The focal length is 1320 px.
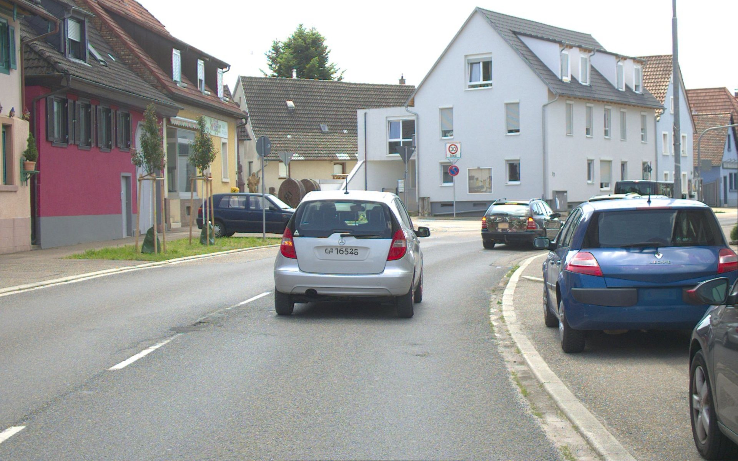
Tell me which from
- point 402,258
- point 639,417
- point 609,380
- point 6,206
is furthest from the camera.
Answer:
point 6,206

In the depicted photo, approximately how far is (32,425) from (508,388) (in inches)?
151

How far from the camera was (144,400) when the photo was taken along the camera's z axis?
385 inches

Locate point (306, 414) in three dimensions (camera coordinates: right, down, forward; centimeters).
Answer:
(-42, 131, 922)

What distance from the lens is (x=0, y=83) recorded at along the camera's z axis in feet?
101

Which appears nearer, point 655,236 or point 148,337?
point 655,236

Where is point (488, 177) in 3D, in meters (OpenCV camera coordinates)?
(6.68, -2.65, 72.00)

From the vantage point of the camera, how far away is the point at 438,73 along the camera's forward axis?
73861 mm

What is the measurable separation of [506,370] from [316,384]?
6.33ft

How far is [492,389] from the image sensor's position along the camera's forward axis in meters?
10.5

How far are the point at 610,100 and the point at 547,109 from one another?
6.67 meters

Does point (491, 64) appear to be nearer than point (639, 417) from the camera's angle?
No

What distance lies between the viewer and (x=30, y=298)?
18820 mm

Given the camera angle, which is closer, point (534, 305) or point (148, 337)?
point (148, 337)

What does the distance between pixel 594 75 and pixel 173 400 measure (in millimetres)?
65672

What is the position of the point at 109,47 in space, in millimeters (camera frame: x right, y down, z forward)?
(-8561, -5908, 43861)

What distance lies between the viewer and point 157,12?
57692 mm

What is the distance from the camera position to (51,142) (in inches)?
1323

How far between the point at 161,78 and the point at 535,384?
36858mm

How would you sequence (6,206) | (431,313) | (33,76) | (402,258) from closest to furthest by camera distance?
(402,258), (431,313), (6,206), (33,76)

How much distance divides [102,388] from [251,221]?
100 ft

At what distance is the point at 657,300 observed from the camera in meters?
11.9

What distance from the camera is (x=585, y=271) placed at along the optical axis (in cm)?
1197
